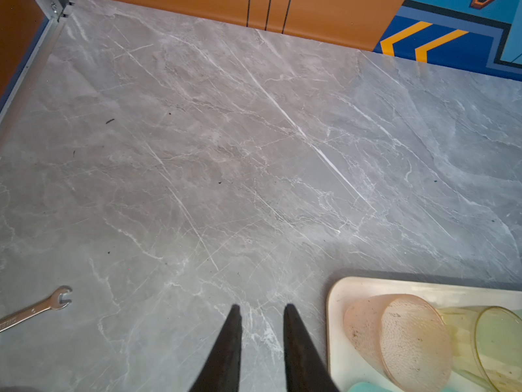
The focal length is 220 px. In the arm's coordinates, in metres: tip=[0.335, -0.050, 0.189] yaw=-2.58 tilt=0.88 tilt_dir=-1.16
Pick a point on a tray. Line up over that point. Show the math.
Tray: at (350, 370)
Where the gripper would land: (235, 302)
Gap right in the image ~ 0.131 m
Gap up in the image ~ -0.068 m
Image right, in the arm's axes = (cos(yaw), sin(yaw)) = (cos(-2.58), sin(-2.58)) = (-0.846, -0.533)
Image up, in the arm's axes = (-sin(yaw), cos(yaw)) = (0.533, -0.846)
Move = gap right * image right + gap up * image up = 0.131 * (-0.846, -0.533) + (-0.068) * (0.533, -0.846) = (-0.147, -0.012) m
Target = tip + move = (0.335, -0.050) + (-0.147, -0.012) = (0.188, -0.062) m
Distance to move = sqrt((-0.147)**2 + (-0.012)**2) = 0.147 m
Already lined up (within 0.02 m)? 0.147 >= 0.02, so no
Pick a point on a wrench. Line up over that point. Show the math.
Wrench: at (53, 302)
Where the gripper would land: (235, 302)
Gap right in the image ~ -0.187 m
Gap up in the image ~ 0.003 m
Image right, in the arm's axes = (cos(yaw), sin(yaw)) = (cos(-2.58), sin(-2.58)) = (-0.846, -0.533)
Image up, in the arm's axes = (-sin(yaw), cos(yaw)) = (0.533, -0.846)
Move = gap right * image right + gap up * image up = -0.187 * (-0.846, -0.533) + 0.003 * (0.533, -0.846) = (0.160, 0.097) m
Target = tip + move = (0.335, -0.050) + (0.160, 0.097) = (0.495, 0.047) m
Distance to move = sqrt(0.160**2 + 0.097**2) = 0.187 m
Already lined up (within 0.02 m)? 0.187 >= 0.02, so no
